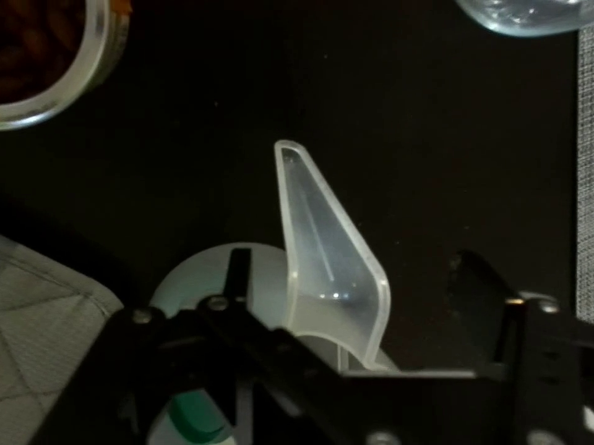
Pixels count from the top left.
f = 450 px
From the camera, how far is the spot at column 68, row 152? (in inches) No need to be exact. About 8 inches.
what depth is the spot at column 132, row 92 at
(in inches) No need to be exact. I'd estimate 8 inches.
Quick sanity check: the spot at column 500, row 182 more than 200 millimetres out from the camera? Yes.
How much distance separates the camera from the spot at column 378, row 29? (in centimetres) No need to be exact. I'd estimate 22 centimetres.
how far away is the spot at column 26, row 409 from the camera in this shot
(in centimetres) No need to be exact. Looks like 24 centimetres.
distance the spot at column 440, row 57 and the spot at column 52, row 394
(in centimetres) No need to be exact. Estimated: 28 centimetres.
